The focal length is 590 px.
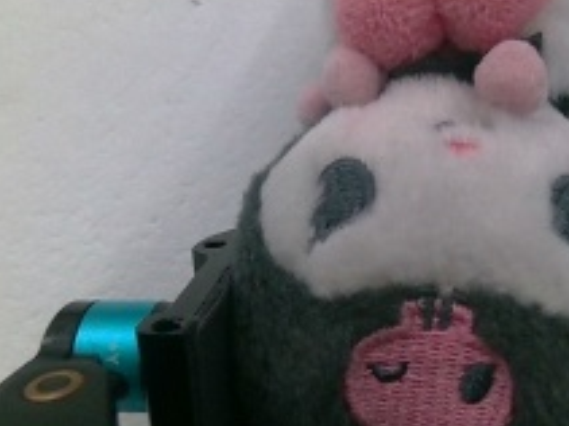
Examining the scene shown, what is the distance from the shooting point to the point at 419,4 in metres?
0.066

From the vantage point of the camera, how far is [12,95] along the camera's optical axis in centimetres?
14.6

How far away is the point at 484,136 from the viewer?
0.211ft

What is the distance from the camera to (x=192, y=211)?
0.427ft

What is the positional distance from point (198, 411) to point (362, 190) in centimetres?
3.2

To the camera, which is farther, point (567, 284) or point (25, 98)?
point (25, 98)

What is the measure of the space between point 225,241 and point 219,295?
2.3cm

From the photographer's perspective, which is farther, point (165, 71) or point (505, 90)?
point (165, 71)

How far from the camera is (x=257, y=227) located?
0.234ft

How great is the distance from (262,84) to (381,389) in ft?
0.291

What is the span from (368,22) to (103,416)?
0.052m

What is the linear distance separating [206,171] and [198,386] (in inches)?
2.74

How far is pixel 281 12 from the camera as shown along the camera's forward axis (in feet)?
0.456

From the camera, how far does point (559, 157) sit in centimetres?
6.3

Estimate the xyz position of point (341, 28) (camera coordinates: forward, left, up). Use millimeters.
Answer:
(71, -7, 22)

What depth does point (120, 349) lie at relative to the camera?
0.078m

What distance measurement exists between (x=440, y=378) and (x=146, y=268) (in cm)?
8.2

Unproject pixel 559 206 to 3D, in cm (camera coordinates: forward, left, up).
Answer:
(6.1, -3.0, 0.1)

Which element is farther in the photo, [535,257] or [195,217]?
[195,217]

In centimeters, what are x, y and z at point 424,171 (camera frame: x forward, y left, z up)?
(6.4, -1.6, 0.5)

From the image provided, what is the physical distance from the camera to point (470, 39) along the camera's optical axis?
6.6cm
